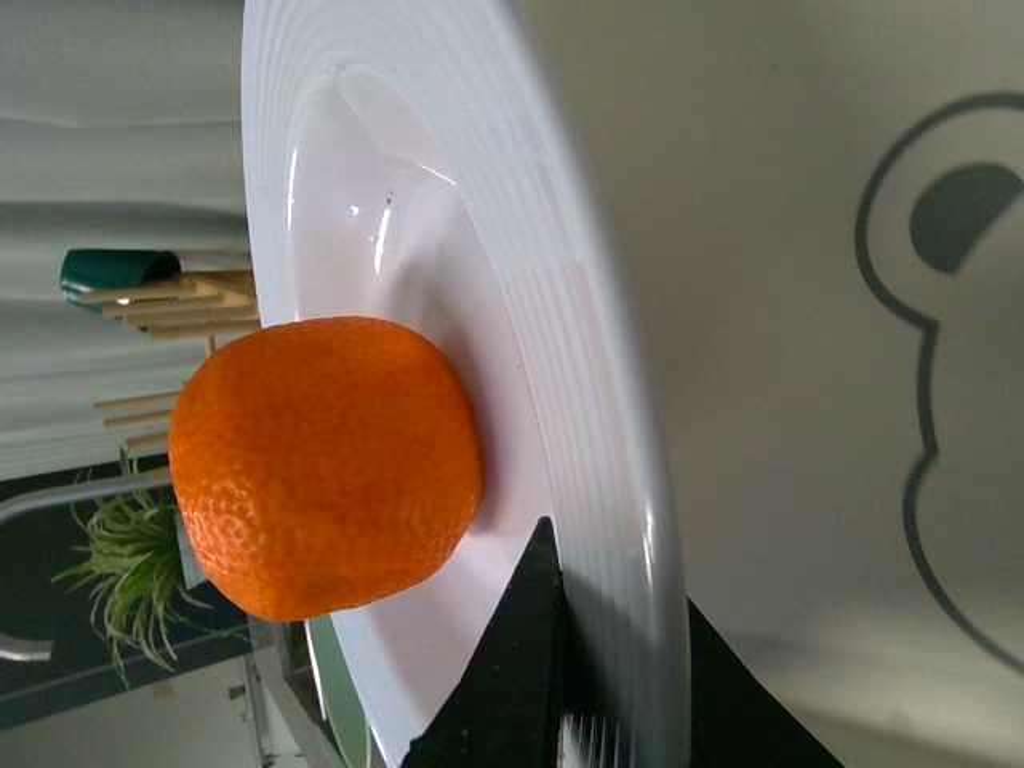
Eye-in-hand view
How much is the width of the orange seen at (325, 452)?
Options: 64 millimeters | 134 millimeters
64 millimeters
Kindly provide the distance between the plate seen at (421, 199) and the orange seen at (325, 452).
Options: 67 millimeters | 32 millimeters
67 millimeters
Need depth of the plate seen at (421, 199) from the camera.
Options: 154 millimeters | 82 millimeters
154 millimeters
